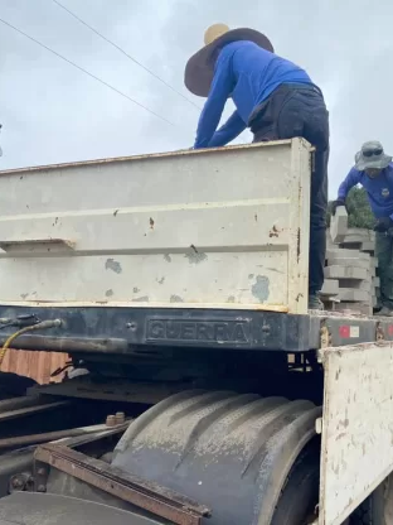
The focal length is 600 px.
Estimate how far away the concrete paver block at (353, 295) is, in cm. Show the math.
Endpoints: (338, 294), (371, 296)
Actual size ≈ 22.9 cm
Size in the image = √((371 − 338)² + (296 − 294)²) = 33 px
Depth = focal length × actual size / size in the image = 600 × 22.9 / 33 = 416.4 cm
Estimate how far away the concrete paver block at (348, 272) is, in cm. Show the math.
Endpoints: (324, 272), (370, 272)
Actual size ≈ 31.4 cm
Size in the image = 370 − 324 = 46 px
Depth = focal length × actual size / size in the image = 600 × 31.4 / 46 = 409.6 cm
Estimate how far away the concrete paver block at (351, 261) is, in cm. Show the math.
Endpoints: (326, 257), (371, 261)
Actual size ≈ 31.5 cm
Size in the image = √((371 − 326)² + (261 − 257)²) = 45 px
Depth = focal length × actual size / size in the image = 600 × 31.5 / 45 = 420.0 cm
